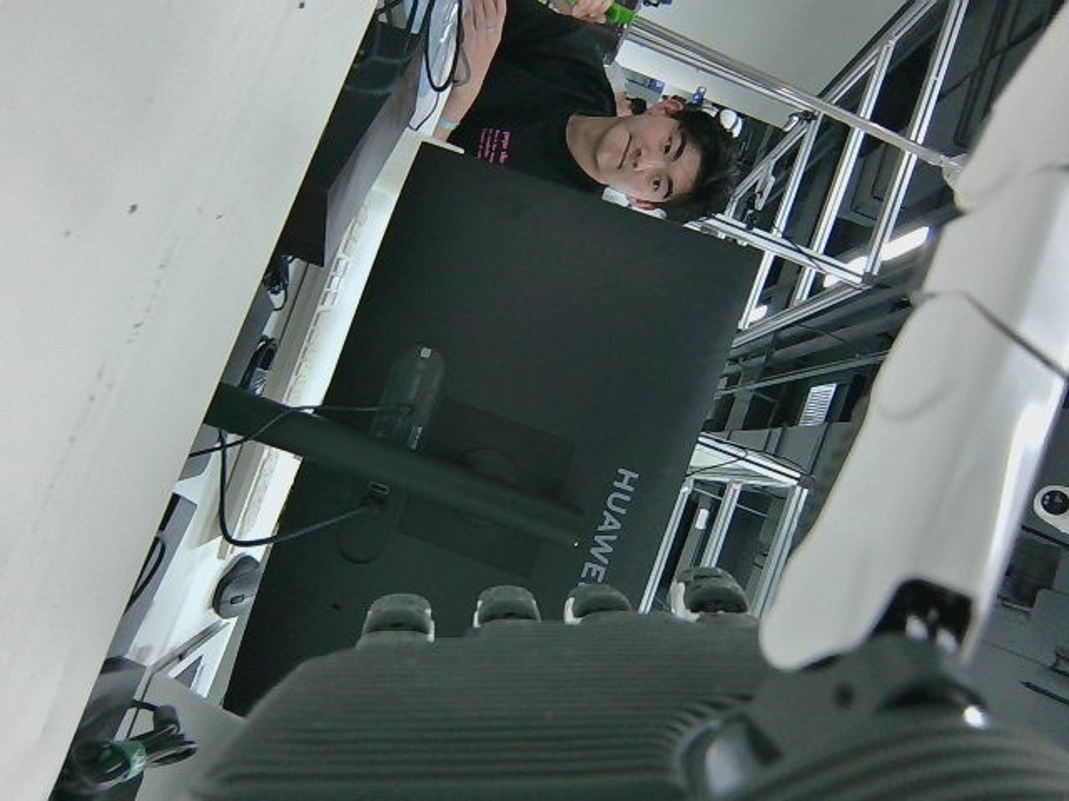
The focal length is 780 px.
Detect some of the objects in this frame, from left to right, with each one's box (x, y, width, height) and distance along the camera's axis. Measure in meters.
1. black cable: [57, 701, 140, 95]; 0.559 m
2. black computer mouse: [212, 554, 50, 63]; 0.955 m
3. black monitor: [227, 145, 533, 566]; 0.654 m

